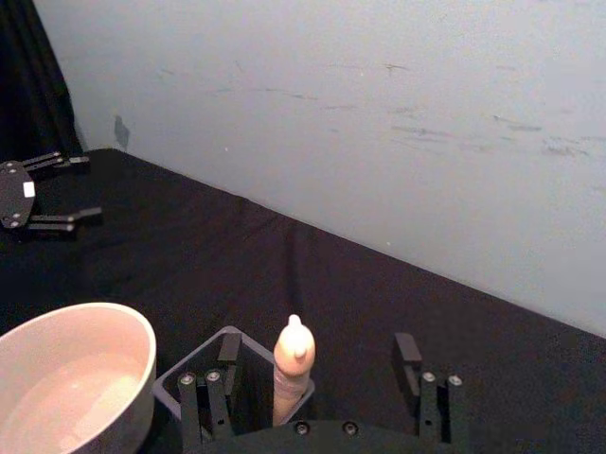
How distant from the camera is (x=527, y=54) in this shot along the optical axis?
296 mm

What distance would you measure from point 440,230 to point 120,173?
590 mm

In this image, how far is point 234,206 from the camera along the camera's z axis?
0.579 meters

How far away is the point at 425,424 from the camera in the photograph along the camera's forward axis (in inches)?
4.58

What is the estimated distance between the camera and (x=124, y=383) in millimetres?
306

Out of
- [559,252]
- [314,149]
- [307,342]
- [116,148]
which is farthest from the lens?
[116,148]

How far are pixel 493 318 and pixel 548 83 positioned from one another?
0.716ft

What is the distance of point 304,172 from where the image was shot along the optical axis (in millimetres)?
505

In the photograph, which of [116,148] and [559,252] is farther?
[116,148]

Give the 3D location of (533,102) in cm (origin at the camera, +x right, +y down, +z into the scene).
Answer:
(19.4, -10.4, 30.8)

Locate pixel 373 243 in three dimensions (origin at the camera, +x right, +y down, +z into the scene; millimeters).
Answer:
(94, 21, 482)

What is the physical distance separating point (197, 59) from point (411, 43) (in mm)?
326

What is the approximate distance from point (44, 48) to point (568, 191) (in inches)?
38.69

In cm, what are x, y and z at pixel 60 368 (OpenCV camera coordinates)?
(-19.7, 11.6, 30.2)

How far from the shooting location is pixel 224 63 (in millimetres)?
510

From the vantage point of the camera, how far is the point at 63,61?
798mm

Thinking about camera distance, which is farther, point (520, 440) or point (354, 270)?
point (354, 270)

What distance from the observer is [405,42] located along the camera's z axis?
1.147ft

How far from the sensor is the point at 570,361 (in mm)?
322

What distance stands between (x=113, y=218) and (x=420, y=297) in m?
0.452

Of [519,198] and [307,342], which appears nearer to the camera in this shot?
[307,342]

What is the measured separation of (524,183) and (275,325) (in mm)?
270

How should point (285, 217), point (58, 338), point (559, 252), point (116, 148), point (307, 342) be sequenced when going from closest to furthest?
point (307, 342), point (58, 338), point (559, 252), point (285, 217), point (116, 148)
